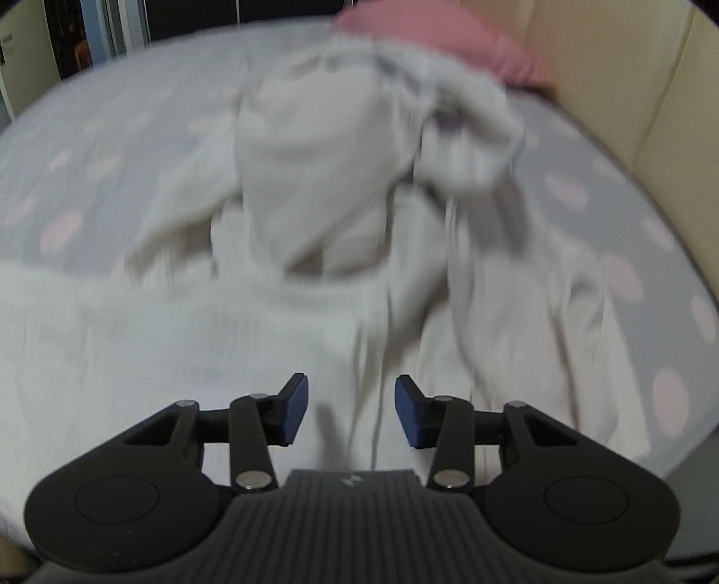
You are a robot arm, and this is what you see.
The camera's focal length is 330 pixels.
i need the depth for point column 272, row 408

98 millimeters

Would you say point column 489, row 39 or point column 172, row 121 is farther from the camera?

point column 489, row 39

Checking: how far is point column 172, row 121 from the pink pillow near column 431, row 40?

563 millimeters

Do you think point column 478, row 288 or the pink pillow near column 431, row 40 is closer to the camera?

point column 478, row 288

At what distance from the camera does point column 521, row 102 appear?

589 millimeters

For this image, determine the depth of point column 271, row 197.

224 millimeters

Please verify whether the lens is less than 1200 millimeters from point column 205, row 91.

yes

